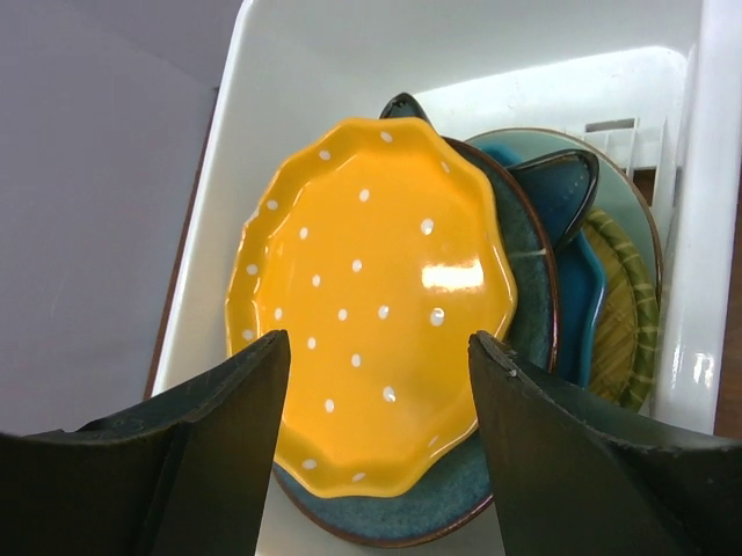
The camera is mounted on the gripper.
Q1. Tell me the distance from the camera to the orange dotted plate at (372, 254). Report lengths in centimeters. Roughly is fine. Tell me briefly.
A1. Approximately 24 centimeters.

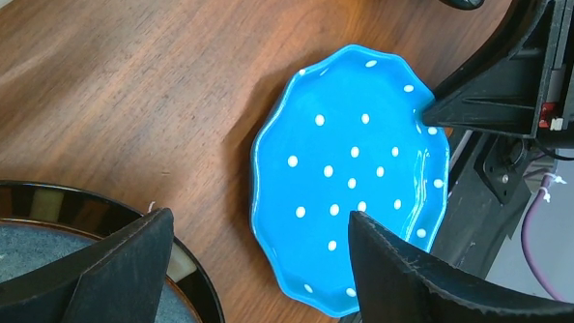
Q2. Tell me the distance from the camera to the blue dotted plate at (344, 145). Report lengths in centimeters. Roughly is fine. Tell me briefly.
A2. Approximately 28 centimeters.

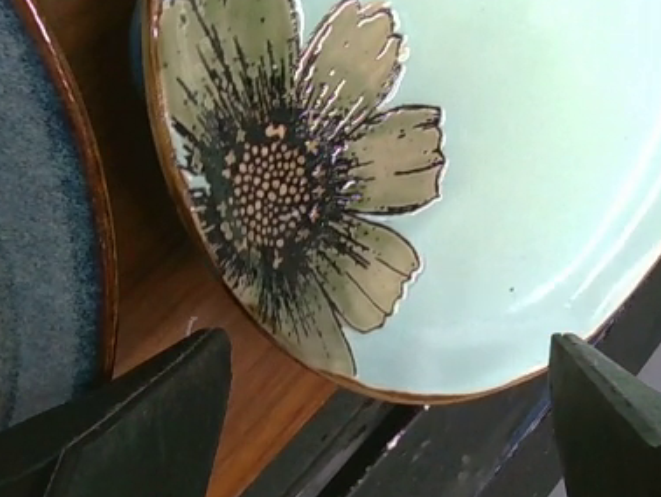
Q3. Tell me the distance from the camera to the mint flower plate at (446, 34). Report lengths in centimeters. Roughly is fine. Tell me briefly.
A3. Approximately 19 centimeters.

